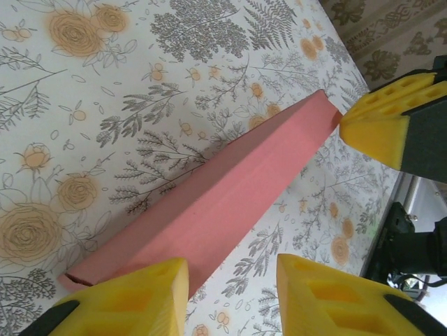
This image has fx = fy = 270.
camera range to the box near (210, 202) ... 13.3 cm.
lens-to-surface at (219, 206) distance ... 13.5 cm.
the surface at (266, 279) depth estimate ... 29.4 cm.
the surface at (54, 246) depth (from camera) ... 19.4 cm.
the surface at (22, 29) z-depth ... 21.8 cm.
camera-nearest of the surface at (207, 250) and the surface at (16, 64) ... The surface at (207, 250).
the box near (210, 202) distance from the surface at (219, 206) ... 0.5 cm.
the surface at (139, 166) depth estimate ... 24.5 cm.
